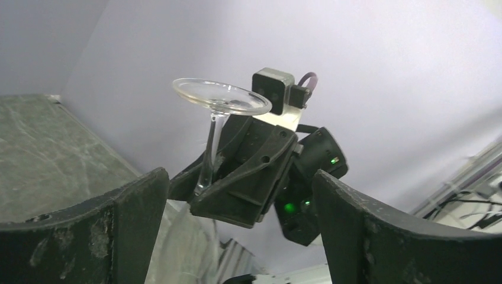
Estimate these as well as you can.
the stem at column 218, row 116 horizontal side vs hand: left
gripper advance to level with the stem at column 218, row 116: 5.9 centimetres
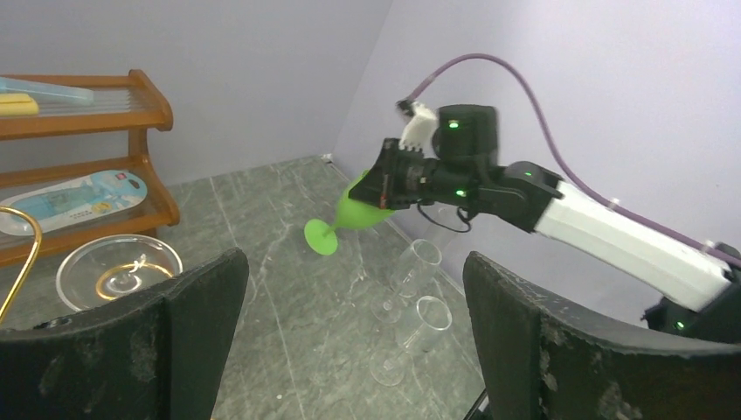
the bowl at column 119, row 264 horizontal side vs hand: left
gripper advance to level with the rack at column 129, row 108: 29.5 centimetres
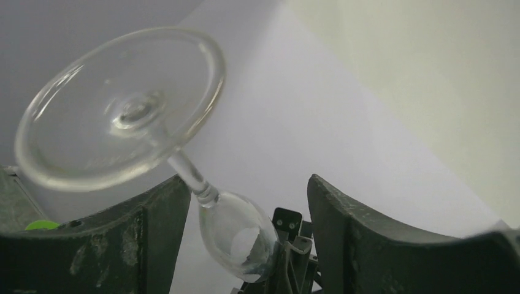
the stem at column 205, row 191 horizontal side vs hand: left
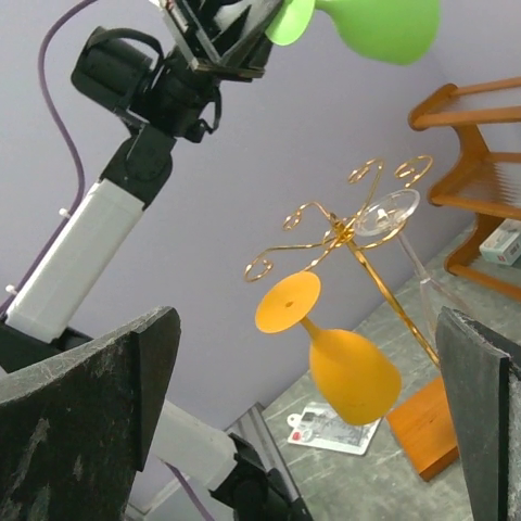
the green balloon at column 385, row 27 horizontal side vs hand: right
